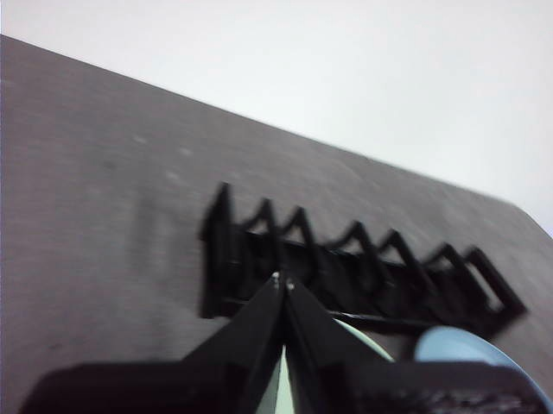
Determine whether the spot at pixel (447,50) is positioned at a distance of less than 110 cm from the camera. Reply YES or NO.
YES
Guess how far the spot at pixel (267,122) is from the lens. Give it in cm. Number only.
79.5
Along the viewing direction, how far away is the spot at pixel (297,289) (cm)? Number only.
11.7
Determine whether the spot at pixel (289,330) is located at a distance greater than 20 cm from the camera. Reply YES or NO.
NO
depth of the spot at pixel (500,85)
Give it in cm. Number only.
84.3
